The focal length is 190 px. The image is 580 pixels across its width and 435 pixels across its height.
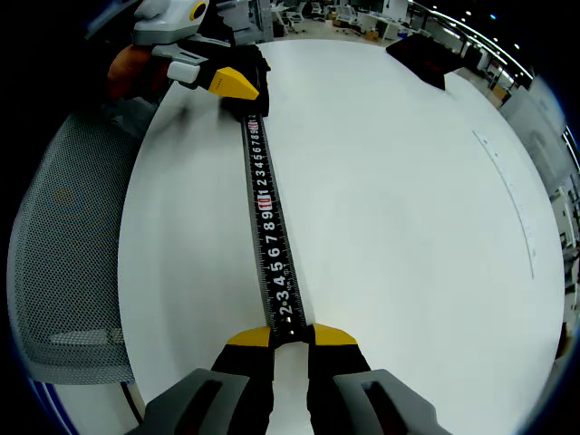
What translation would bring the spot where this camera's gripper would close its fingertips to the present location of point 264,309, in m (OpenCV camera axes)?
(-0.024, -0.005, 0.005)

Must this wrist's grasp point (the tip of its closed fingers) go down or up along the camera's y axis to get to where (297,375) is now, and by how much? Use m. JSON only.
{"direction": "down", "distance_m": 0.046}

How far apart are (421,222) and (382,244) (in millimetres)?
51

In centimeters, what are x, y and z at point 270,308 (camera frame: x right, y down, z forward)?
(-1.3, 4.7, 10.9)

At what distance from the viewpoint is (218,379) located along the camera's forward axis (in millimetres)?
50

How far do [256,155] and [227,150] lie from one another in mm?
50

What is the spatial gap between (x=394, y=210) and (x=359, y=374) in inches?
5.55

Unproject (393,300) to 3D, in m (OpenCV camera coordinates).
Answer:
(0.081, 0.055, 0.130)

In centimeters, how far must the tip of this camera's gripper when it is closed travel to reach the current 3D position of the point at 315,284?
2.9

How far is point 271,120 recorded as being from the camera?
0.637 ft

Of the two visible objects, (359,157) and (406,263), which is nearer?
(406,263)

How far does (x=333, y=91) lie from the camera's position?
21.7cm

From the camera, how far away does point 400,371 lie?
0.357ft

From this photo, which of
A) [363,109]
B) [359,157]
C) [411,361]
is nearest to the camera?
[411,361]

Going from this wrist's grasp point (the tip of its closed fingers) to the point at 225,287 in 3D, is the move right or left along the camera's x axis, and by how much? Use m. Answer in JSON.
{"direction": "left", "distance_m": 0.055}

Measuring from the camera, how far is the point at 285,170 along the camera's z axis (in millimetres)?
169

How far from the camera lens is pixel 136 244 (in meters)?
0.150

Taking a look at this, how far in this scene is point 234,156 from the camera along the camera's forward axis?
7.03 inches

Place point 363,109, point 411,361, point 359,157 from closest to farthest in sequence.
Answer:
point 411,361 < point 359,157 < point 363,109

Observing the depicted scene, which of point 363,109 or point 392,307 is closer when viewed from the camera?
point 392,307

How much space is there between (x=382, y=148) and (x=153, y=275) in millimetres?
264

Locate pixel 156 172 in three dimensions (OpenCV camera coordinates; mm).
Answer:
(-160, -69, 179)

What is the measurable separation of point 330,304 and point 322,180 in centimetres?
10.3

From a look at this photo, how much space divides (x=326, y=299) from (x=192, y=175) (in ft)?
0.562

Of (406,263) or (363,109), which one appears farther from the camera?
(363,109)

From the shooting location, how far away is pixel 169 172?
6.98 inches

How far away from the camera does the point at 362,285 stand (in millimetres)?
135
